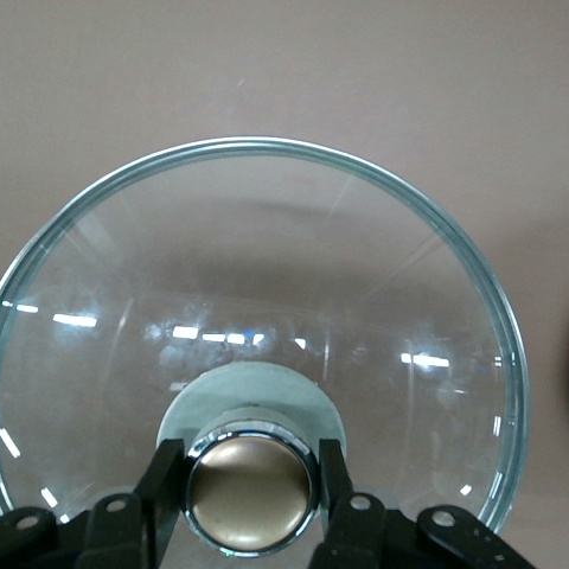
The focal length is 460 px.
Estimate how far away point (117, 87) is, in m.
0.354
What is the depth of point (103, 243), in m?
0.315
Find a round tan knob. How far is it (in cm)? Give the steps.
Position in the image: (249, 483)
Opposite edges: (189, 494), (309, 494)
Span in pixels = 309 − 189 = 120 px
True span ≈ 3.7 cm
Depth = focal length × true span / span in pixels = 460 × 3.7 / 120 = 14.2 cm
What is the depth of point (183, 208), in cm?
33.9
